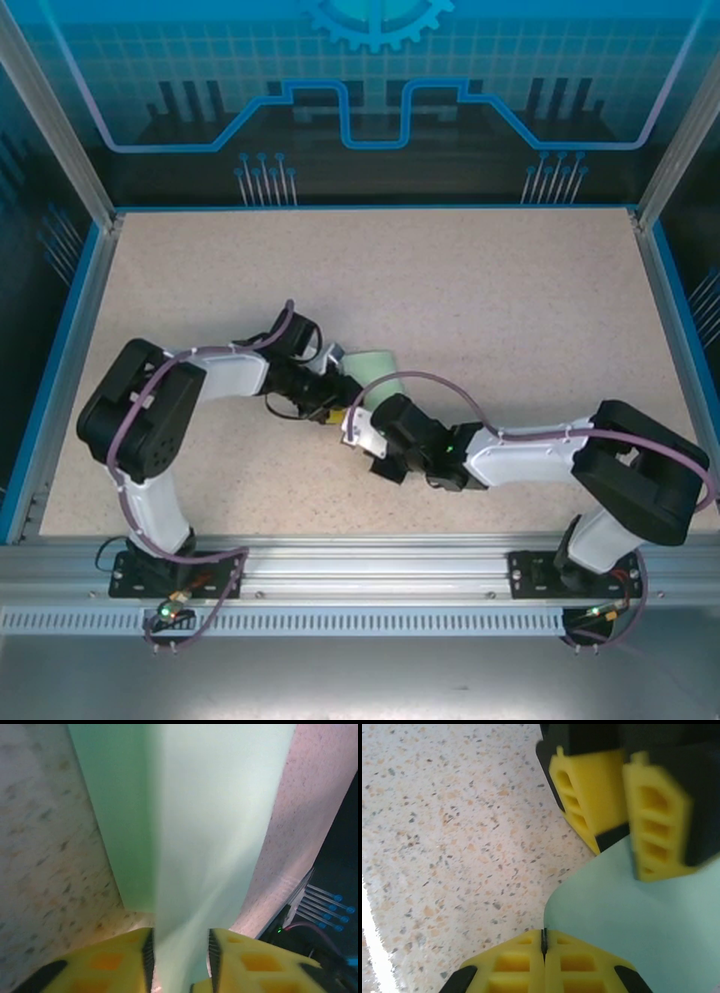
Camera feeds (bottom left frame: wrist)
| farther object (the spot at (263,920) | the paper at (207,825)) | the spot at (263,920) |
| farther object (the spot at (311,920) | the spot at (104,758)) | the spot at (311,920) |
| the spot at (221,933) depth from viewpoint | 81 millimeters |
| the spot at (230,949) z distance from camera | 69 millimeters |
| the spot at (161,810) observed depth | 66 millimeters |
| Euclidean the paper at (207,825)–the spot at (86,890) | 51 millimeters |
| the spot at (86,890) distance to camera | 72 millimeters |
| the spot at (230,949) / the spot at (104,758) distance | 65 millimeters |
